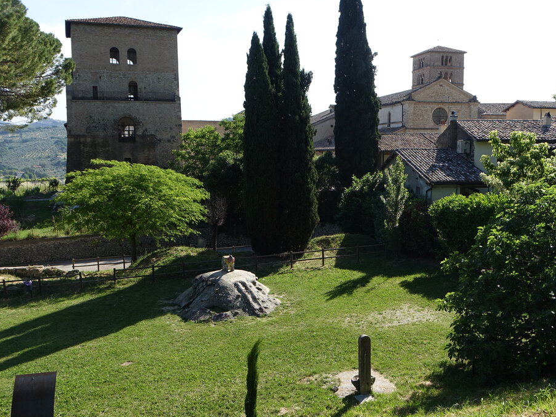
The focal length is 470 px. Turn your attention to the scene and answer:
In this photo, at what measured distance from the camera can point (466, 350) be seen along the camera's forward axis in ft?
29.4

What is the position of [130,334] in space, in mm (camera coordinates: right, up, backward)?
(-4484, -3844, -14602)

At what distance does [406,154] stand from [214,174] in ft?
38.9

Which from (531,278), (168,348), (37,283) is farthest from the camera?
(37,283)

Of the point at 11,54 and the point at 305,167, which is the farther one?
the point at 11,54

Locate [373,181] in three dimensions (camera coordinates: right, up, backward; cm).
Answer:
(541, 152, -2683)

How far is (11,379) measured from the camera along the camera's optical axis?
11.7 m

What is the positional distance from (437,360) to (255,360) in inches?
191

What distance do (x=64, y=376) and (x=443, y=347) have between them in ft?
29.8

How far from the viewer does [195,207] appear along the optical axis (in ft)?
74.2

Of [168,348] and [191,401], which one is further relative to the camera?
[168,348]

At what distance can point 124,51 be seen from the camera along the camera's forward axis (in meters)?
40.7

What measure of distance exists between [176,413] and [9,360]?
6335mm

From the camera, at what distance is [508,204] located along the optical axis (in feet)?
33.3

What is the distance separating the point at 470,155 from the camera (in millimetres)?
27504

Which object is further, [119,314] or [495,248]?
[119,314]

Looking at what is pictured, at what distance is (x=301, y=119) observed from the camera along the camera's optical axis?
2366cm

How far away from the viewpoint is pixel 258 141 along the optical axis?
2320 cm

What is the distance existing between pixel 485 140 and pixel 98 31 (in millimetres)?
31811

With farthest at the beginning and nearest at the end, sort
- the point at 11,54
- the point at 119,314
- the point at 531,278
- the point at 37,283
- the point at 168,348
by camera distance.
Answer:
1. the point at 11,54
2. the point at 37,283
3. the point at 119,314
4. the point at 168,348
5. the point at 531,278

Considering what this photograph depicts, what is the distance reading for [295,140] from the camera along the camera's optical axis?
23375mm

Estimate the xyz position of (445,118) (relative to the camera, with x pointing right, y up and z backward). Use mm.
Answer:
(17797, 9611, -49946)

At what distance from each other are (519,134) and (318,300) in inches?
390
